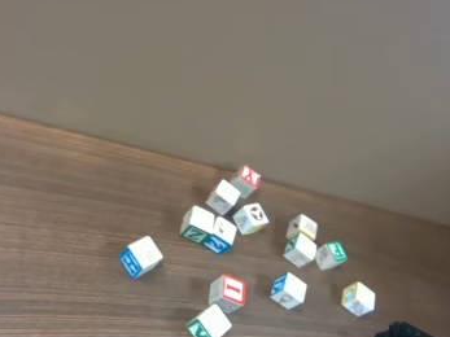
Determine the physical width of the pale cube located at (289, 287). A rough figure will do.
4 centimeters
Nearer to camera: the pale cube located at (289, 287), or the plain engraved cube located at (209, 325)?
The plain engraved cube
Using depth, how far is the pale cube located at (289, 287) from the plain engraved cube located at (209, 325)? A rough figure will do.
14 centimeters
